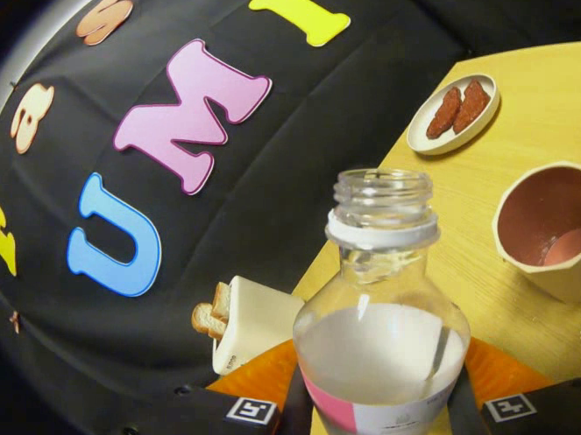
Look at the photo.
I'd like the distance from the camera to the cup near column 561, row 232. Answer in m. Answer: 0.160 metres.
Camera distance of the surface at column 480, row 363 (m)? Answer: 0.082 metres.
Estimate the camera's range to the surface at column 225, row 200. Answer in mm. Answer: 680 millimetres.
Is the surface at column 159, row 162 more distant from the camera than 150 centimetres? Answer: No.
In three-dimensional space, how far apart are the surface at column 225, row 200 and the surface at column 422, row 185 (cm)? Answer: 63.7 centimetres.
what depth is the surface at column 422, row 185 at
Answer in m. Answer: 0.074 metres.
